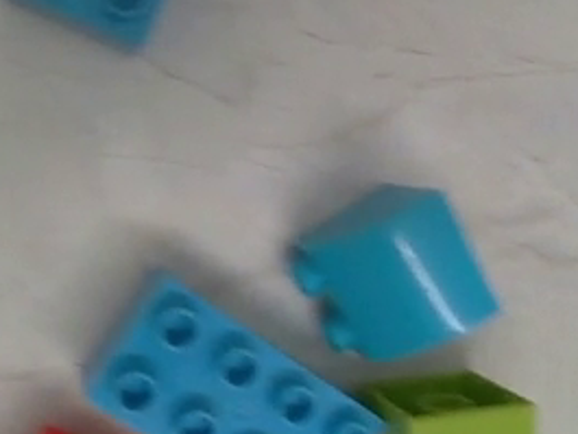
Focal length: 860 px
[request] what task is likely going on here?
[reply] It looks like toy bricks are being picked up or sorted, though no gripper or grasp is visible.
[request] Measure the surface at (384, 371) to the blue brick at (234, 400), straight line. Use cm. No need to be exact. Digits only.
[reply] 5
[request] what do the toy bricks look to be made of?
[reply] Shiny plastic
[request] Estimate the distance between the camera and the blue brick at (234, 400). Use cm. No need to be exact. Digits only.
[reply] 19
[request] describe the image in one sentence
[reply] A slightly blurry close-up of blue and green toy building bricks on a pale, creased-looking surface, with a bit of something red at the bottom edge.
